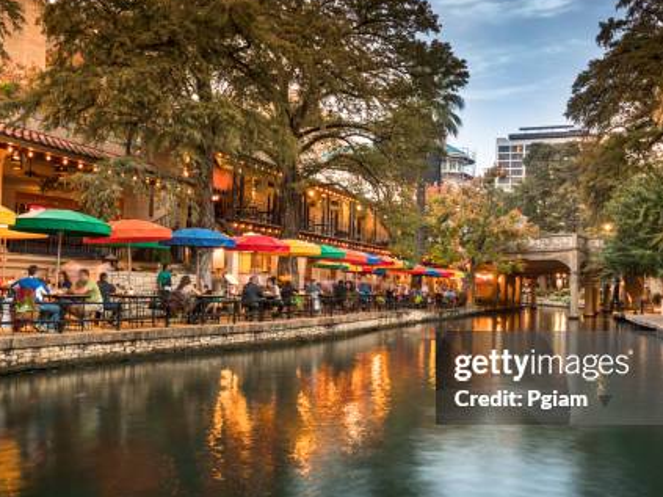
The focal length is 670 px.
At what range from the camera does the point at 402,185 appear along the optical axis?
93.7ft

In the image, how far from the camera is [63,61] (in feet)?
59.4

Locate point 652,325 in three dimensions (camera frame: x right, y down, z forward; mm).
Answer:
(14672, 3505, 29896)

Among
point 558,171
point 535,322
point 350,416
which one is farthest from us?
point 558,171

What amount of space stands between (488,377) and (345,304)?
16.1 metres

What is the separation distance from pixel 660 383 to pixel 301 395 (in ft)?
26.0

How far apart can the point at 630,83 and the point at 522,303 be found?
2597 inches

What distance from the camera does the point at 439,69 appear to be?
90.6 feet

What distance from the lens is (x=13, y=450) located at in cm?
727

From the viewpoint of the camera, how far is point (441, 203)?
45.9 metres

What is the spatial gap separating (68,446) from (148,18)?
9.50 metres

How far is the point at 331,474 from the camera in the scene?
6813 millimetres

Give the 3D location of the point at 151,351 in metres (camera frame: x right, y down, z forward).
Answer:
(-4.21, 2.43, 15.64)

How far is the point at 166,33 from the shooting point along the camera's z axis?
47.5ft

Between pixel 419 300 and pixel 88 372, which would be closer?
pixel 88 372

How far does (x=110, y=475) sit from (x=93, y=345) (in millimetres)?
8123

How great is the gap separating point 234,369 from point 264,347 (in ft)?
16.8

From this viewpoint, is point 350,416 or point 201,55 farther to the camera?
point 201,55

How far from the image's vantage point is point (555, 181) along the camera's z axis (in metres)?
76.7

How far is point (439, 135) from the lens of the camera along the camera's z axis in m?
29.7

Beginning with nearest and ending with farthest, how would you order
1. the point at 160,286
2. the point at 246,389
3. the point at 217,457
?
1. the point at 217,457
2. the point at 246,389
3. the point at 160,286

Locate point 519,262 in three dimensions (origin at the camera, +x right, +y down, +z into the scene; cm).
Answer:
(1452, 109, 5096)
